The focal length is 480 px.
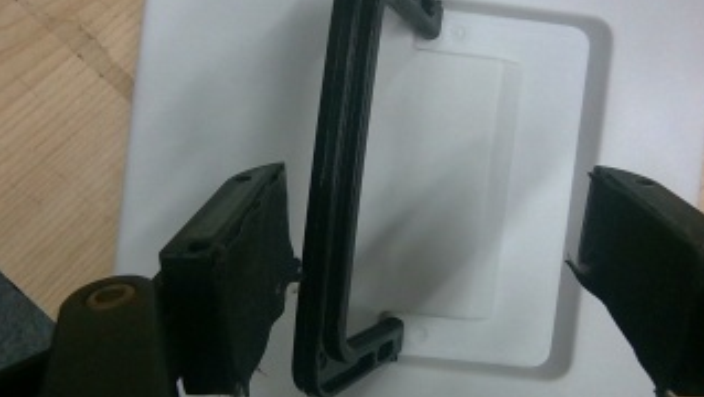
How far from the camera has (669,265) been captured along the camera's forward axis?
0.07 meters

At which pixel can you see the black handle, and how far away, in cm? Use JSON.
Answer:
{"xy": [338, 170], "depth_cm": 10.4}

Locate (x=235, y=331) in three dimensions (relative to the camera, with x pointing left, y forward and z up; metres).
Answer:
(0.018, 0.077, -0.021)

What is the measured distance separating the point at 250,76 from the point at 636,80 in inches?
4.95

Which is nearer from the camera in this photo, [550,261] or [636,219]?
[636,219]

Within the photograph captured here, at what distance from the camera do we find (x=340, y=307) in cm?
11.1

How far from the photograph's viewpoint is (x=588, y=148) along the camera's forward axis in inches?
5.80

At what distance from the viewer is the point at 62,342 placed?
0.06m

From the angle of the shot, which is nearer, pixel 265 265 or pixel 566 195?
pixel 265 265

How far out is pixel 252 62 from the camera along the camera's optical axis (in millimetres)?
161

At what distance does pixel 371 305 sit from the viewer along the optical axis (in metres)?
0.15

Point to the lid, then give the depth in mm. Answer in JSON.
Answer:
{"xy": [212, 51], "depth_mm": 162}

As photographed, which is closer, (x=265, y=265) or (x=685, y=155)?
(x=265, y=265)

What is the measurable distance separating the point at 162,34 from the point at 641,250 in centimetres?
15.5

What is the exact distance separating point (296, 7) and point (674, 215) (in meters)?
0.13

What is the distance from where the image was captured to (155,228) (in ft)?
0.55

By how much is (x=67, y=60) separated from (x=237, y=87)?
68 millimetres

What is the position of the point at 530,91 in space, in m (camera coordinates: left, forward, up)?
(-0.057, 0.148, 0.034)

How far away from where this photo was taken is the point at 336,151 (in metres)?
0.10
